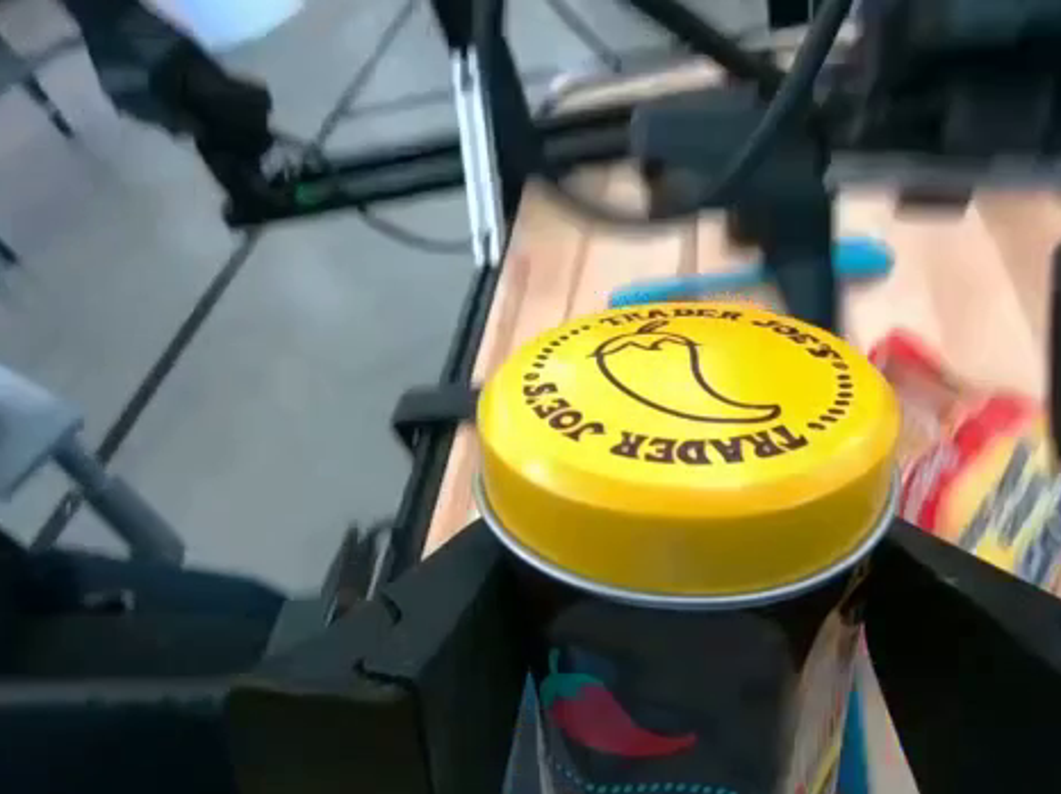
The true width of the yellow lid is 4.2 cm.
